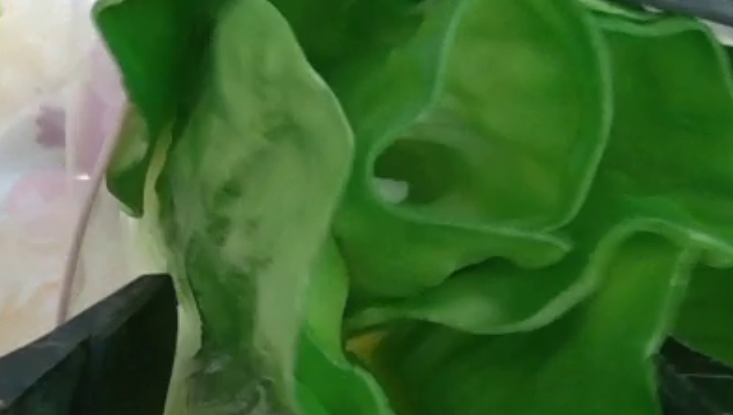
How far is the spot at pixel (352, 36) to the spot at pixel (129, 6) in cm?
Around 3.1 cm.
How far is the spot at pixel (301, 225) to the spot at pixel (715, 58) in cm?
Around 6.1 cm.
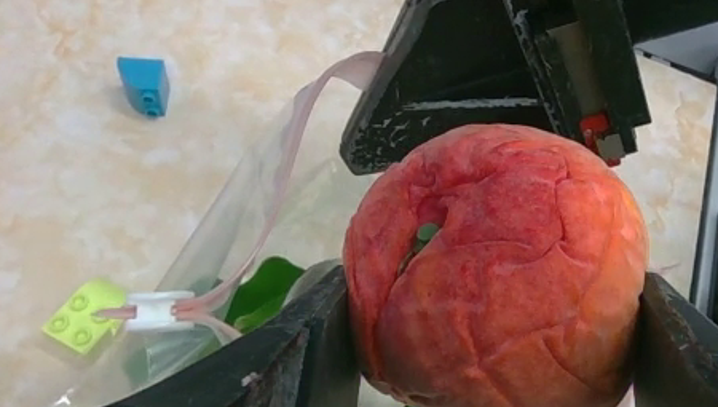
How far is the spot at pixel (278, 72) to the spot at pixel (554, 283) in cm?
Around 50.6 cm.
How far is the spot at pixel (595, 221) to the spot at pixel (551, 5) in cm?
Around 7.3 cm.
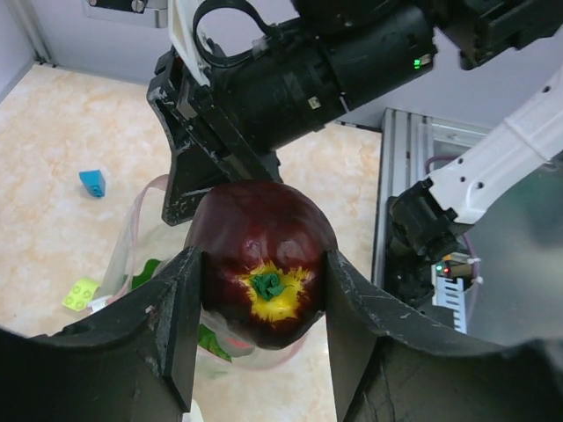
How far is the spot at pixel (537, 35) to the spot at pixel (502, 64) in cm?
Around 54.2 cm.
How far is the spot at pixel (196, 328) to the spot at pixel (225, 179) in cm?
Around 14.9 cm.
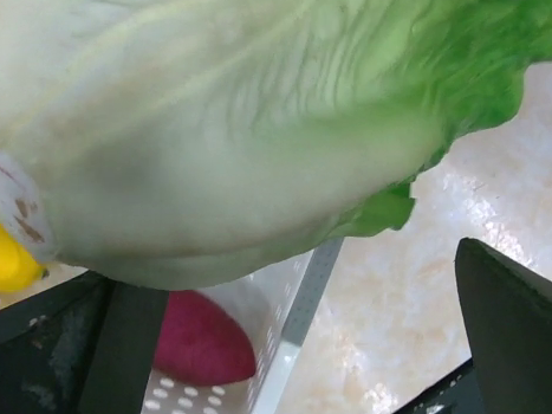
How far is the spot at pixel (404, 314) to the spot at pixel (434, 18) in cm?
Around 28.3 cm.
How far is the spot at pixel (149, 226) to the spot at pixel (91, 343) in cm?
Around 3.0 cm.
